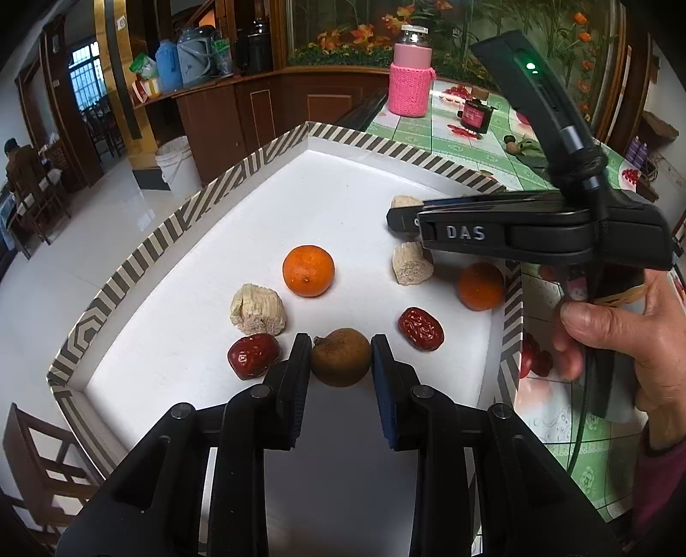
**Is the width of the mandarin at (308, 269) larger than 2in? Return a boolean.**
False

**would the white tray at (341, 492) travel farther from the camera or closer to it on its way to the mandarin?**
Farther

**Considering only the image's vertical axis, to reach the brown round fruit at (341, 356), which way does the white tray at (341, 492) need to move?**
Up

